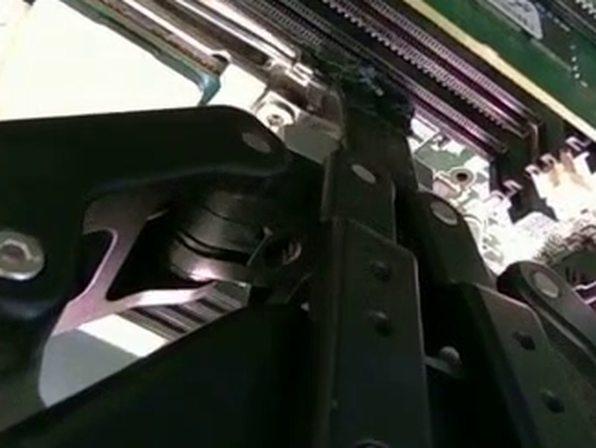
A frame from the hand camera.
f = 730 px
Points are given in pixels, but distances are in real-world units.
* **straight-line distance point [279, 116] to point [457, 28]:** 6 centimetres.
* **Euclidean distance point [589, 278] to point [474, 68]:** 6 centimetres.
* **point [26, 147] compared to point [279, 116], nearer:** Point [26, 147].
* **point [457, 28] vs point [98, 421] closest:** Point [98, 421].
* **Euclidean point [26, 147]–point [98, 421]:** 4 centimetres.
